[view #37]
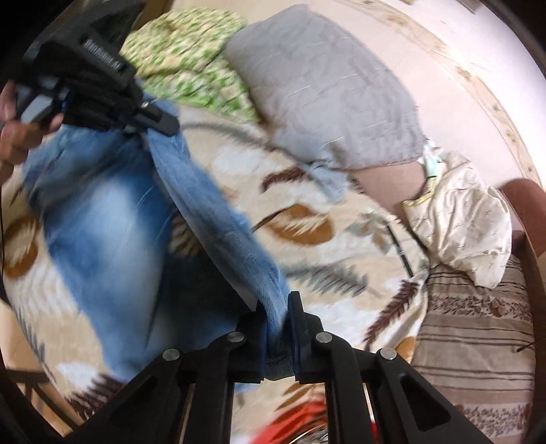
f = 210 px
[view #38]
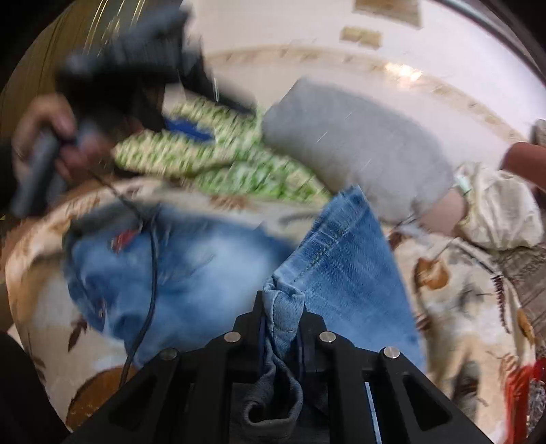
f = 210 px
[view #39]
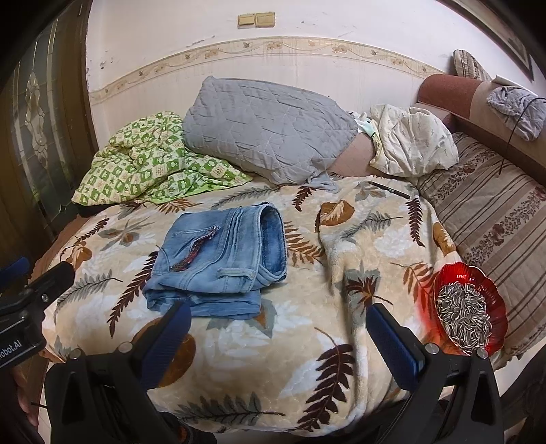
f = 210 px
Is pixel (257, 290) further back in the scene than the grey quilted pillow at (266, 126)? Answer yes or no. no
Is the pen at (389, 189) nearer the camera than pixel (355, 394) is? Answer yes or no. no
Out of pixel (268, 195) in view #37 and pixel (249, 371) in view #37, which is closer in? pixel (249, 371) in view #37
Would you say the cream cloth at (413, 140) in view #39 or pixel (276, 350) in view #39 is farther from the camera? the cream cloth at (413, 140) in view #39
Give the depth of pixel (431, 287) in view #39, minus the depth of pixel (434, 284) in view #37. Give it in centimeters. -8.7 cm
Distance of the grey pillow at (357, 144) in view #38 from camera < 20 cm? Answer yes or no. no
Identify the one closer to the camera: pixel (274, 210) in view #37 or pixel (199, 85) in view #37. pixel (274, 210) in view #37
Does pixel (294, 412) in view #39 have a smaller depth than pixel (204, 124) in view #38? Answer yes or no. yes
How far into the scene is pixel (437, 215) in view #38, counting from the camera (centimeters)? ~50.8 cm
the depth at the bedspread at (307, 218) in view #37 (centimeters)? ~35.8 cm
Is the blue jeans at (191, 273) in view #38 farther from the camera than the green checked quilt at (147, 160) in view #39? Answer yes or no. no
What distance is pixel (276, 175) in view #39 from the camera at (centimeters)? ~60.3 cm
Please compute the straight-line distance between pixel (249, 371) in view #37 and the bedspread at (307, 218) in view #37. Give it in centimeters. ~31.4 cm
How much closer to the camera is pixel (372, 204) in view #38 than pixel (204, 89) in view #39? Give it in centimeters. 21.0 cm
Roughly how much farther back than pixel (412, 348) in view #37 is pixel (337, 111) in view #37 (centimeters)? ~7.8 cm
